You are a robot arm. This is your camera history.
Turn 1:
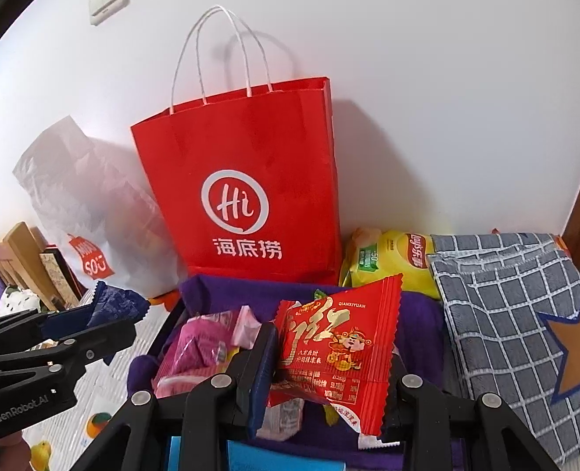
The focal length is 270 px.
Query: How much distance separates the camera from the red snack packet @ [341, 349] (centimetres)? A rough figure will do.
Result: 8 centimeters.
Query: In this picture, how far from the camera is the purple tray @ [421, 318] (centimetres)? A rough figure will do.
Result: 28 centimeters.
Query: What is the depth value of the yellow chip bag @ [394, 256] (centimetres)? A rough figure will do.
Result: 35 centimeters.
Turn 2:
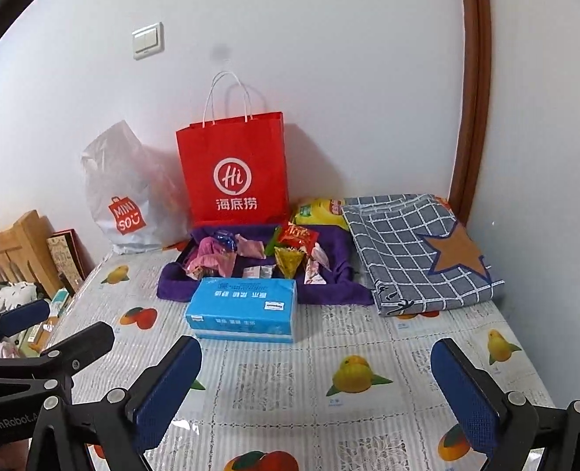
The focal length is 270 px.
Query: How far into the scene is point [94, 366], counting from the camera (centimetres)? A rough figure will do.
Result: 32 centimeters.
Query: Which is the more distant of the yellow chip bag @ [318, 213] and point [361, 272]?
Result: The yellow chip bag @ [318, 213].
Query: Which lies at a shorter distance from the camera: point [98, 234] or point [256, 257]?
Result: Point [256, 257].
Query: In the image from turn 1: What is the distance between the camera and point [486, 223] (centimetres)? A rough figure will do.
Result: 36 centimeters.
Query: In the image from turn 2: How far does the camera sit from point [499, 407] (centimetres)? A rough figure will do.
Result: 5 centimeters.
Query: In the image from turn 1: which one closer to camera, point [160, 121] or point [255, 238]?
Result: Point [160, 121].
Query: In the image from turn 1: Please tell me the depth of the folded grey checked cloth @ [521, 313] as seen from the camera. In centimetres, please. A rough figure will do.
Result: 24 centimeters.
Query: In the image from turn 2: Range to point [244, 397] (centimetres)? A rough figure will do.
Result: 29 centimeters.
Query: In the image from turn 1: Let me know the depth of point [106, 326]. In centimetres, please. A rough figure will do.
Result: 12 centimeters.
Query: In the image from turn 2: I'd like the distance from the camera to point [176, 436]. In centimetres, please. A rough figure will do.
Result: 24 centimeters.
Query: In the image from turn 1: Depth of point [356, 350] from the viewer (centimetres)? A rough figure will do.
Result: 8 centimeters.
